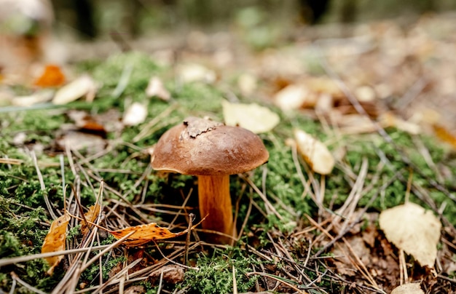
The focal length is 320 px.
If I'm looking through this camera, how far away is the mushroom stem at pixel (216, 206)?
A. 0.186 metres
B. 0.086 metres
A.
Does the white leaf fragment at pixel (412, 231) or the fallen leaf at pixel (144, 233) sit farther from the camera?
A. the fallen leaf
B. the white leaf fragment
B.
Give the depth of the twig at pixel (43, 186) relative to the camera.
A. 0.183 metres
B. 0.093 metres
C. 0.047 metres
A.
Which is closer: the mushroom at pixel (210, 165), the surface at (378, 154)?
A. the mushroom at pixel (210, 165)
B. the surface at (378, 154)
A.
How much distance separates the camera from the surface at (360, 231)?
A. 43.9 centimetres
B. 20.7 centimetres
B.
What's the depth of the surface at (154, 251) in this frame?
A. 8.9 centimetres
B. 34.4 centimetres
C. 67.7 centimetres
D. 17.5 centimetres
D.
